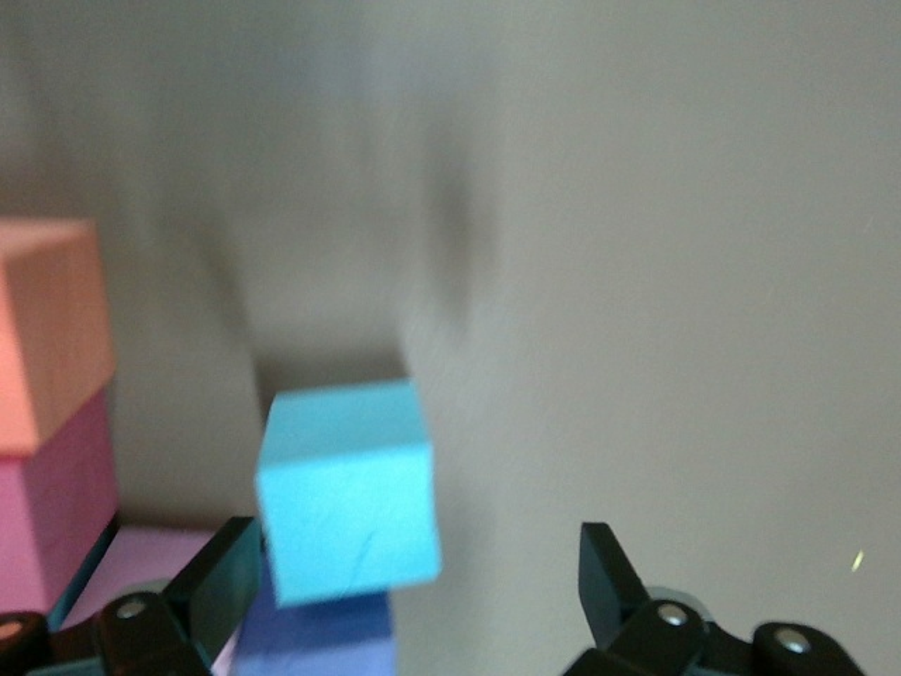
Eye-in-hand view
**For a person standing where the camera is and facing the same way, which hand, left or right, is nearer to the red block at x=58, y=493?**
left

**If this photo were flipped top to bottom, would the orange block at x=58, y=359 appear to the left or right of the blue block at x=345, y=457?**
left

**If a plate must go to the right of both the orange block at x=58, y=359 and the blue block at x=345, y=457 in the image, which one must it go beside, the orange block at x=58, y=359 or the blue block at x=345, y=457?**
the blue block

**If the picture were mirrored top-to-bottom, would the red block at x=58, y=493 then sit nearer the top edge than the orange block at x=58, y=359?**
yes

